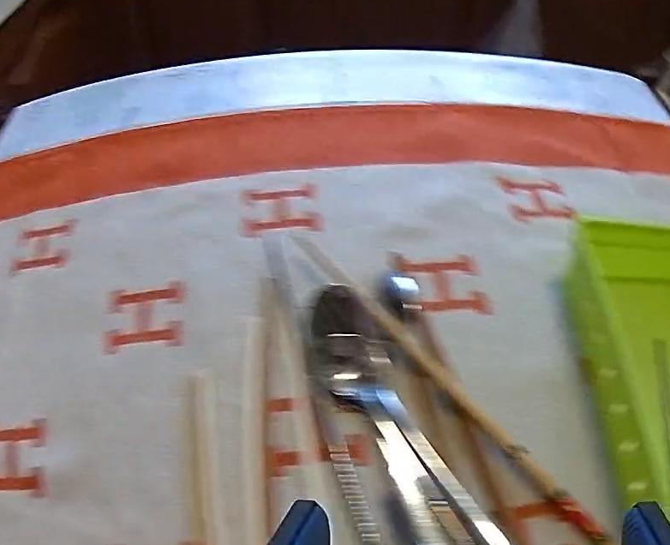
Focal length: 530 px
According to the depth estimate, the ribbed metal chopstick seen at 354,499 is 0.23 metres from the camera.
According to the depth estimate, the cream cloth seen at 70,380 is 0.27 metres from the camera.
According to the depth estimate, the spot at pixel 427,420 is 0.25 metres from the camera.
